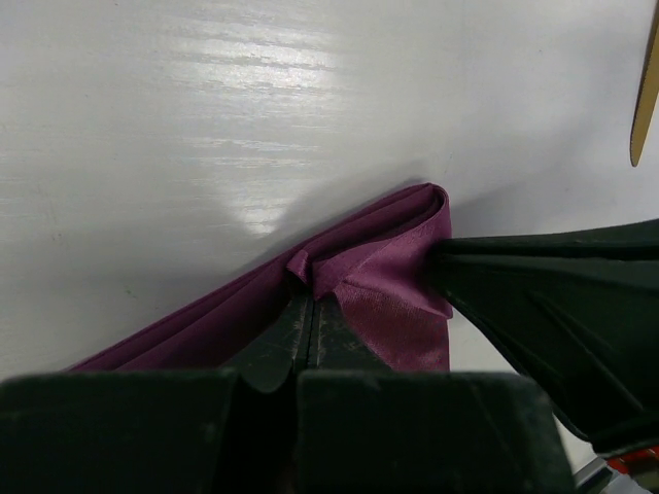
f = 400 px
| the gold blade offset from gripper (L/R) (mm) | 194 to the right |
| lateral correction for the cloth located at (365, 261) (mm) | 17 to the right |
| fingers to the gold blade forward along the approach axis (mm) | 125 |
